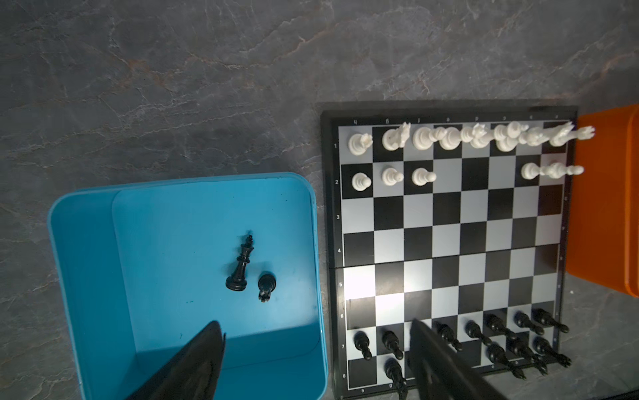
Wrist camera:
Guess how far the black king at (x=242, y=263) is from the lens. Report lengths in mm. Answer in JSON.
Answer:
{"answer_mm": 214}
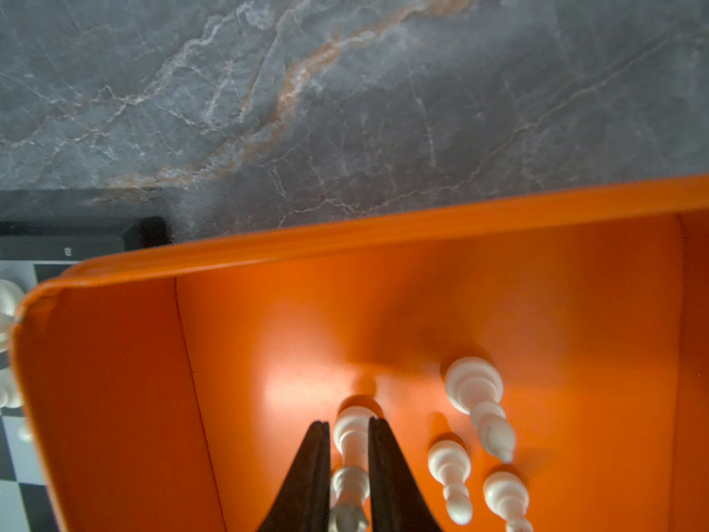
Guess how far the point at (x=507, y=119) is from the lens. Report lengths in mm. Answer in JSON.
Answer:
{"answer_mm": 100}
